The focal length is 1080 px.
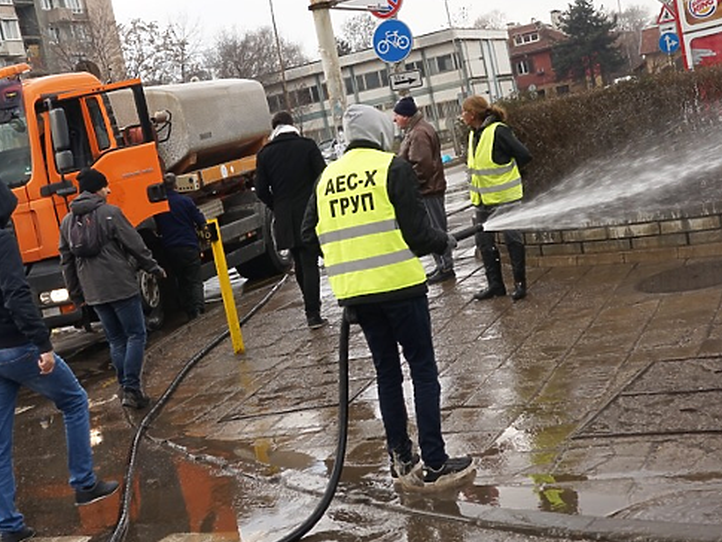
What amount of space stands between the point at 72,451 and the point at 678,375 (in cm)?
364

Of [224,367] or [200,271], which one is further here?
[200,271]

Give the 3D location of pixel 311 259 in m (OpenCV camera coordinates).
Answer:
(-0.45, -0.10, 9.91)

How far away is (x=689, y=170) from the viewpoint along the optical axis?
10416 millimetres

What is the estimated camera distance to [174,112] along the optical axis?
44.5 feet

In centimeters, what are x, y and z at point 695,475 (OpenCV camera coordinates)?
(151, 92, 489)

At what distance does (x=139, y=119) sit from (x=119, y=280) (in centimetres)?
436

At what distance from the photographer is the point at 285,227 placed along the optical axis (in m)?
10.2

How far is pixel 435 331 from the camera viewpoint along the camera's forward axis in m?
8.87

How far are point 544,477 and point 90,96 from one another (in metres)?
7.89

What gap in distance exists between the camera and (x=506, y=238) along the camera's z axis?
9.35m

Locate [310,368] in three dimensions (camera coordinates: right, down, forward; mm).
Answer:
(-411, 790, 8800)

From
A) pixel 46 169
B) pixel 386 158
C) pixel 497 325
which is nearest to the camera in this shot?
pixel 386 158

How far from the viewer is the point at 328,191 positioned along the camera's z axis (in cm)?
558

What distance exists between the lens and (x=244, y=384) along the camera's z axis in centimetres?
875

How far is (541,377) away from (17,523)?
3.30 meters

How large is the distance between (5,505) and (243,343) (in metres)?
4.24

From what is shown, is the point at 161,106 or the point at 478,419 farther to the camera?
the point at 161,106

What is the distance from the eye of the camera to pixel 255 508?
5812mm

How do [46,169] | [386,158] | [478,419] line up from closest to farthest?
[386,158] → [478,419] → [46,169]

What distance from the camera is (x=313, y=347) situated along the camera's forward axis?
31.2ft

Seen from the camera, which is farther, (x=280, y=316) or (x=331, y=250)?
(x=280, y=316)

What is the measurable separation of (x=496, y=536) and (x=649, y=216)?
19.1 ft
